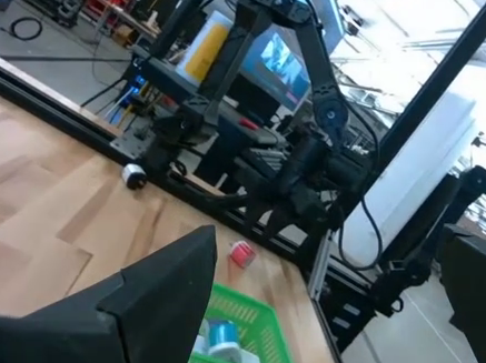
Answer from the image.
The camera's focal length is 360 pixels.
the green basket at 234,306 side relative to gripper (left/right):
Left
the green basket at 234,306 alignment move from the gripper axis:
Left 3 in, down 9 in
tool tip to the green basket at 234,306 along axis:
9 in
